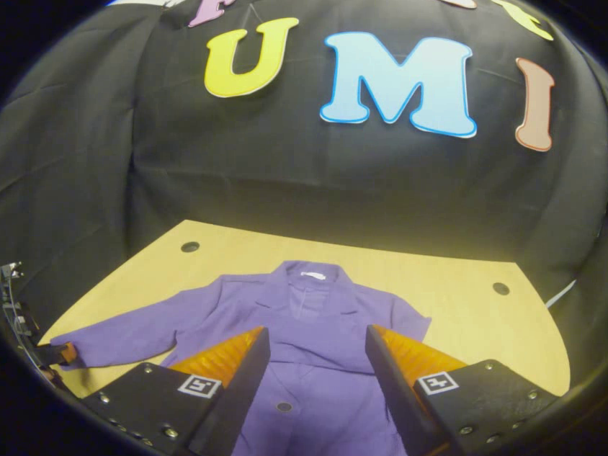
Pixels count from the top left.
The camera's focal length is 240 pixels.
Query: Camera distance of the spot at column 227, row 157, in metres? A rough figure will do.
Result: around 0.63 metres
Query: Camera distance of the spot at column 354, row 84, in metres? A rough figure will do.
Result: around 0.43 metres
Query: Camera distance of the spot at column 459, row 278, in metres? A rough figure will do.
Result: around 0.49 metres
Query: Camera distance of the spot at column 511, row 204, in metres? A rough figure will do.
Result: around 0.44 metres
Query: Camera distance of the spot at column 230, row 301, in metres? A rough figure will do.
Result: around 0.41 metres
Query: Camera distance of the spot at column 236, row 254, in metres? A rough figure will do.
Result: around 0.58 metres
